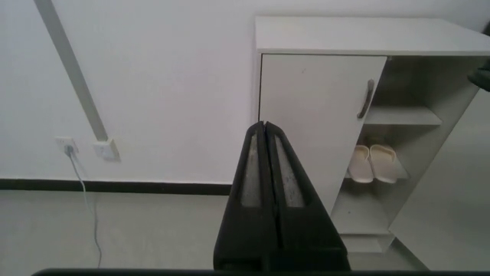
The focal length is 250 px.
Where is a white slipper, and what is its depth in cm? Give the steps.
Pixel: (381, 152)
Endpoints: (370, 164), (395, 162)
Size in pixels = √((395 − 370)² + (164 − 162)²) = 25 px
Actual size ≈ 8.1 cm
Depth = focal length × actual size / size in pixels = 250 × 8.1 / 25 = 81.0 cm
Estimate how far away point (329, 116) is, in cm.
54.4
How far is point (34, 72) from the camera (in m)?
0.788
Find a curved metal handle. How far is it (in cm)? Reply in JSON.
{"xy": [361, 113], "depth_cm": 53.4}
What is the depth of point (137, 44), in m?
0.725
